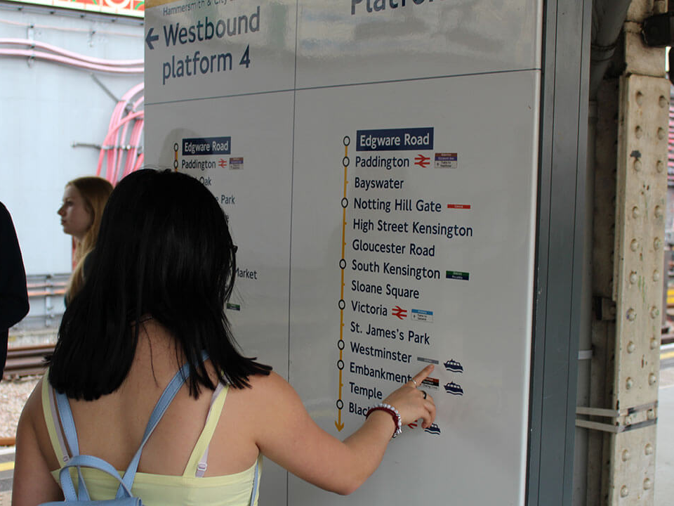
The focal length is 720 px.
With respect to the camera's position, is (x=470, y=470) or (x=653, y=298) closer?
(x=470, y=470)

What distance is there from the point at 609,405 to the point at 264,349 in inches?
44.5

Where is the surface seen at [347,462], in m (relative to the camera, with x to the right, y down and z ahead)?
(0.02, 0.41, 1.41)

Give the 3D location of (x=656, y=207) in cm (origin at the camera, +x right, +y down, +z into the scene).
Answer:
(101, -14, 230)

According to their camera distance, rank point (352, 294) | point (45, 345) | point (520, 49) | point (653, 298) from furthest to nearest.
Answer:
point (45, 345), point (653, 298), point (352, 294), point (520, 49)

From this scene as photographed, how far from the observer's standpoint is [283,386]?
4.31 ft

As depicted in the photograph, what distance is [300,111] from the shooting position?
207 centimetres

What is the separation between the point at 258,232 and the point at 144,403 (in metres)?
1.08

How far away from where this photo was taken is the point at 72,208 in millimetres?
3691

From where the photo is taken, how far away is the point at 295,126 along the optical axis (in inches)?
82.0

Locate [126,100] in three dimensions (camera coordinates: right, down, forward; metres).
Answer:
(-3.07, -2.21, 10.35)

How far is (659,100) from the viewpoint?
2298mm

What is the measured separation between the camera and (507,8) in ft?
5.17

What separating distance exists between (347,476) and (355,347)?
1.88ft

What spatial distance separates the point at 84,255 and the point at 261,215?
1654 millimetres

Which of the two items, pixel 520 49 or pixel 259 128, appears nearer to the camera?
pixel 520 49

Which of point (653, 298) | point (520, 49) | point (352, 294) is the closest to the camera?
point (520, 49)

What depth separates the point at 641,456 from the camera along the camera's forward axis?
2.37 metres

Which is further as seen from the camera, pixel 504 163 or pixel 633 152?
pixel 633 152

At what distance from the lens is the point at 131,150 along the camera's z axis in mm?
10403

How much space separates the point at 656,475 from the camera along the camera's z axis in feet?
14.5

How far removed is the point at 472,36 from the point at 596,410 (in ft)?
4.21

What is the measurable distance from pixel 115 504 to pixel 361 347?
0.88m
